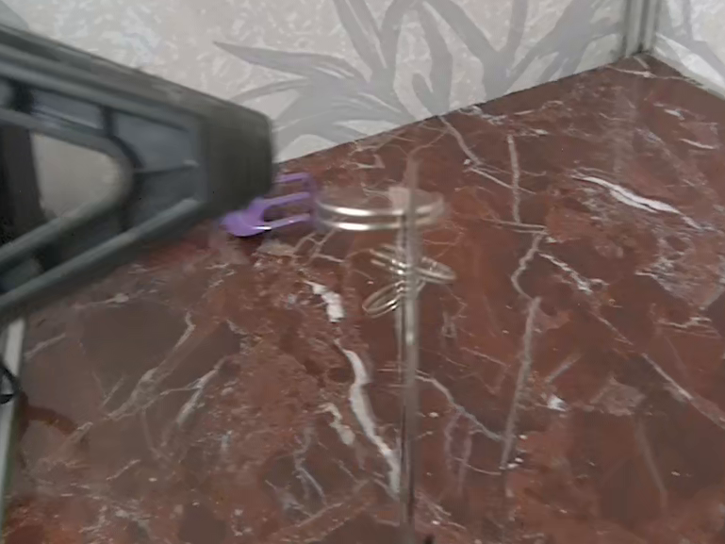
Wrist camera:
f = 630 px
Question: How far is the spot at pixel (144, 133) from where the picture was taken? Report lengths in cm.
Answer: 9.9

Question: How distant is the spot at pixel (264, 189) from the spot at pixel (268, 537)? Report lengths in cm.
Answer: 29.7

Question: Of the spot at pixel (2, 262) and the spot at pixel (651, 102), which lies nearer to the camera?
Answer: spot at pixel (2, 262)

